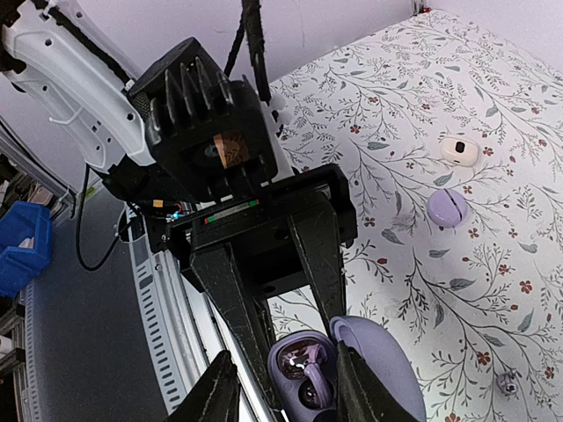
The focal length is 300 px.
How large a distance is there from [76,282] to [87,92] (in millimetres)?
439

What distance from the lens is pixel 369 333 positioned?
0.295ft

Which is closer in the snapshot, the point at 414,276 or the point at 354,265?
the point at 414,276

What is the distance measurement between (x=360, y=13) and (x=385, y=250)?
1.967 ft

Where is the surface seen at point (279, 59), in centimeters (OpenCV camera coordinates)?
(-0.8, -34.3, 63.1)

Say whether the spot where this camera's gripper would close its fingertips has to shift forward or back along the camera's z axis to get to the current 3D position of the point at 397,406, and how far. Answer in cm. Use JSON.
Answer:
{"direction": "back", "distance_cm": 3.6}

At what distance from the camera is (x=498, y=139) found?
357 millimetres

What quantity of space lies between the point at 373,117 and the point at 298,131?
0.409ft

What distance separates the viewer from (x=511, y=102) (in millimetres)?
380

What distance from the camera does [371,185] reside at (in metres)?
0.389

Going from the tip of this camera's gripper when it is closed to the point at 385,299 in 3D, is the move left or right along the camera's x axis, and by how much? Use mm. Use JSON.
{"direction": "right", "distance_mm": 113}

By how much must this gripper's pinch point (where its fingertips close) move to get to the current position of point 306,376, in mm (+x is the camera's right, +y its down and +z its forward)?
(7, 8, 3)

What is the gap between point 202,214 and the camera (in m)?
0.153

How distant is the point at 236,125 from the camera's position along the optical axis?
0.082m

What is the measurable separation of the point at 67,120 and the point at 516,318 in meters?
0.548

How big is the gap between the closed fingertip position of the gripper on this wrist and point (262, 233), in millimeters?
64

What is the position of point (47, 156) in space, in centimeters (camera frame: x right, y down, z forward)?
(-53.5, -12.0, 52.8)

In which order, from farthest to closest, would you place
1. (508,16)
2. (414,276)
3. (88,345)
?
(508,16)
(88,345)
(414,276)

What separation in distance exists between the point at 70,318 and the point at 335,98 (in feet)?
2.068

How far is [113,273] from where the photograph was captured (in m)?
0.449

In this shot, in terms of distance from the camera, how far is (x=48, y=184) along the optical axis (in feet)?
1.869

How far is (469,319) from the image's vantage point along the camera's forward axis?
0.264 metres

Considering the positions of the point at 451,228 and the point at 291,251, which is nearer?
the point at 291,251

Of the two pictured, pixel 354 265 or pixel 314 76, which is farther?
pixel 314 76

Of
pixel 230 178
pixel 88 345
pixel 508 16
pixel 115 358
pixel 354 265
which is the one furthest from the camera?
pixel 508 16

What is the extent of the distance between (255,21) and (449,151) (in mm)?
344

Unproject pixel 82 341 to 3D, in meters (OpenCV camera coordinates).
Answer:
(-0.343, 0.227, 0.399)
